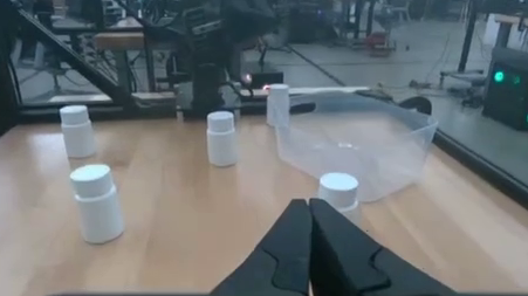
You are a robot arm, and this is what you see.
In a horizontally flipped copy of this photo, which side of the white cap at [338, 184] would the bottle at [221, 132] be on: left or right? Right.
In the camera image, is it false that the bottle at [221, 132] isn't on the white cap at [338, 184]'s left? Yes.
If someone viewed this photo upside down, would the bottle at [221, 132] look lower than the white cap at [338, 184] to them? Yes.
